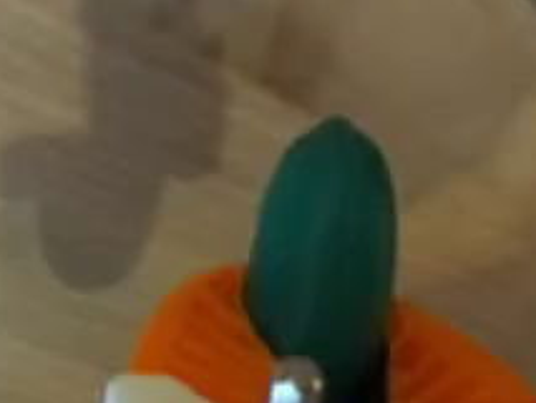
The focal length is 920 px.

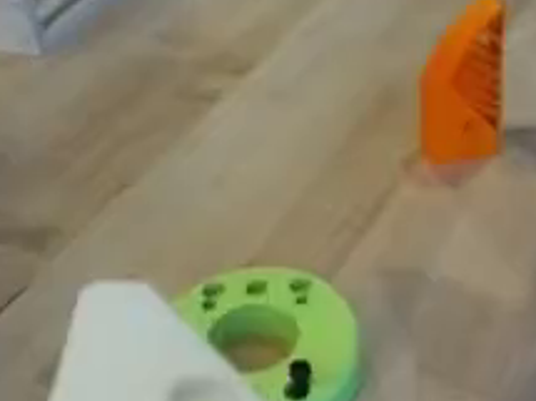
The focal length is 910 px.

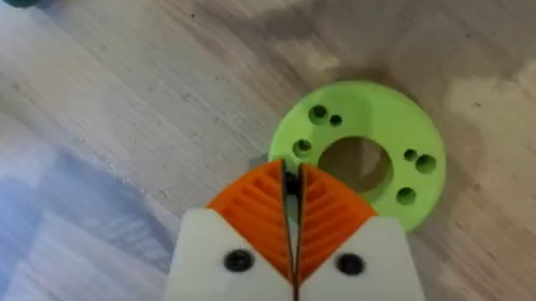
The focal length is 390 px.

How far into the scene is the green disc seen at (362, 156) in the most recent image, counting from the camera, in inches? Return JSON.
{"answer_in": 8.3}
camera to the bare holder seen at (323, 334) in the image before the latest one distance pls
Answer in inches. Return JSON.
{"answer_in": 14.6}
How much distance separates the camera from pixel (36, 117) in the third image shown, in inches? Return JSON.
{"answer_in": 9.4}
